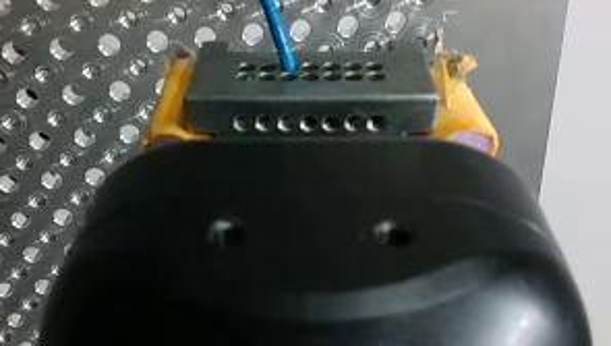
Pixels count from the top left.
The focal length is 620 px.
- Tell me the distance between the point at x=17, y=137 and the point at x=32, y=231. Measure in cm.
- roughly 4.4 centimeters
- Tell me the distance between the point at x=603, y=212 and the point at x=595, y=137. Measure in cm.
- roughly 6.9 centimeters
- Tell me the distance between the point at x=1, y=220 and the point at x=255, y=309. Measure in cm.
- roughly 25.1 centimeters
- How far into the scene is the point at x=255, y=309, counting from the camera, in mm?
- roughly 64 millimeters
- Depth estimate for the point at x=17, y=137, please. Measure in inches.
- roughly 10.4 inches
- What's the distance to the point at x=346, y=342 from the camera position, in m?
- roughly 0.063 meters
